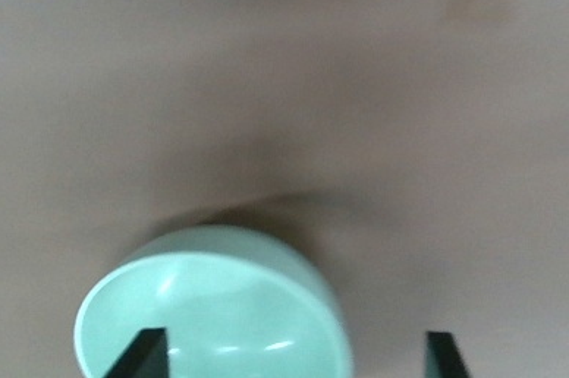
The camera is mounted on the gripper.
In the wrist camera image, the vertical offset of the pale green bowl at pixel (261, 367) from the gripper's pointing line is 7.4 centimeters down.
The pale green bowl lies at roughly 30.1 centimeters from the camera.
